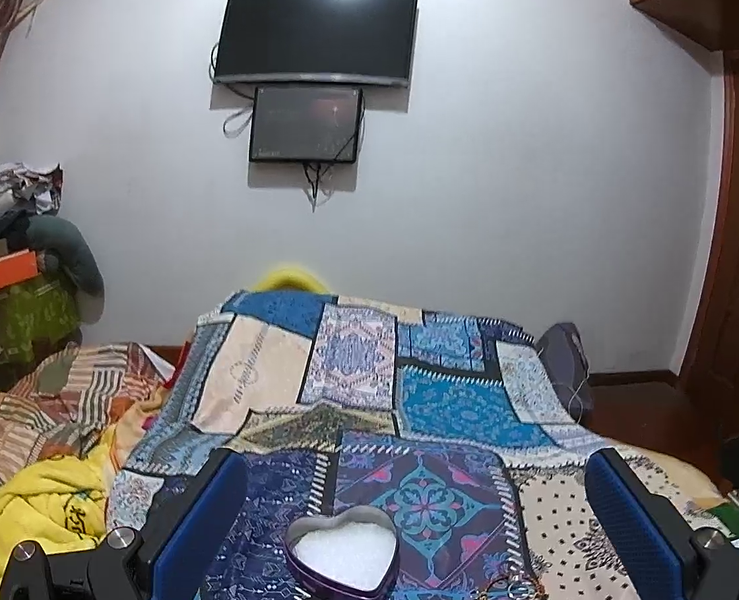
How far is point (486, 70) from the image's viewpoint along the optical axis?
141.8 cm

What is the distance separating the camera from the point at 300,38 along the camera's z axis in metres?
1.274

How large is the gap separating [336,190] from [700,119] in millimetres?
1982

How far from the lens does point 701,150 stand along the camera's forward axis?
1.544 m

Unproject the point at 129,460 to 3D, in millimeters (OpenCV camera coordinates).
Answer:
(-322, 198, 435)

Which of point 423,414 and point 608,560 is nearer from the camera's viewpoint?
point 608,560

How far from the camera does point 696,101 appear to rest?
1.466 m

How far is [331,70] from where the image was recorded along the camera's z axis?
1.322 metres

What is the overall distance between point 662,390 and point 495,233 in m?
1.373

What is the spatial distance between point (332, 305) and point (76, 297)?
4.556 ft

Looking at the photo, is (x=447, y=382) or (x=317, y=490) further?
(x=447, y=382)

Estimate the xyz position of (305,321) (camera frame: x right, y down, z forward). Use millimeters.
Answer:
(-138, 45, 871)

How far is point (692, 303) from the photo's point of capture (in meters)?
1.746

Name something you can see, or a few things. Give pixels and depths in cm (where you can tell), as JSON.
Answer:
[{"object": "purple heart-shaped tin", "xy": [344, 561], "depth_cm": 28.7}, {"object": "patchwork bedspread", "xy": [449, 401], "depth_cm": 73.0}, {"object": "cluttered side table", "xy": [13, 307]}]

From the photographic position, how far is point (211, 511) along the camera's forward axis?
0.292 feet

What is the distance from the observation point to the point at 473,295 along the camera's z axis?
168.4 centimetres

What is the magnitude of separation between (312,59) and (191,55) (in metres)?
0.520

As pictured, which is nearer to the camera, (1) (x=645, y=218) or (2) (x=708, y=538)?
(2) (x=708, y=538)
